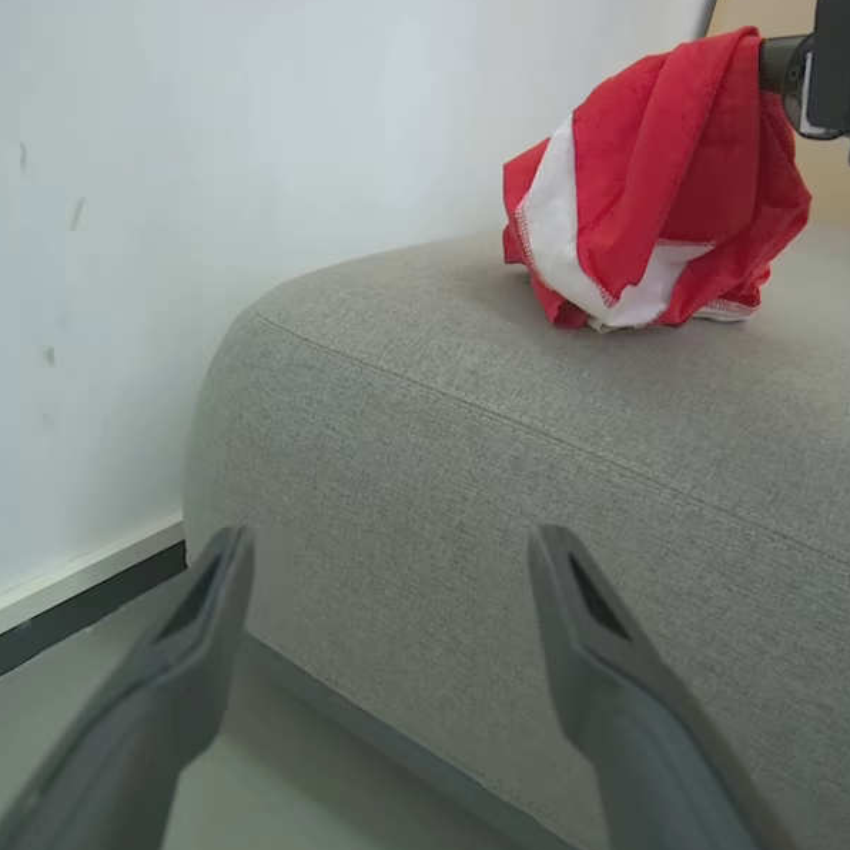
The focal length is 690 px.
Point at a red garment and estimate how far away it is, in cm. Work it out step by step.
Location: (656, 194)
Edges: (617, 74), (682, 322)
Size in pixels = √((682 − 617)² + (322 − 74)²) = 256 px
True size ≈ 12.7 cm
Distance from the camera = focal length × true size / size in pixels = 690 × 12.7 / 256 = 34.2 cm
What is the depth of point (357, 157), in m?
0.651
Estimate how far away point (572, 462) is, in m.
0.340
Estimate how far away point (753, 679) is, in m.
0.306
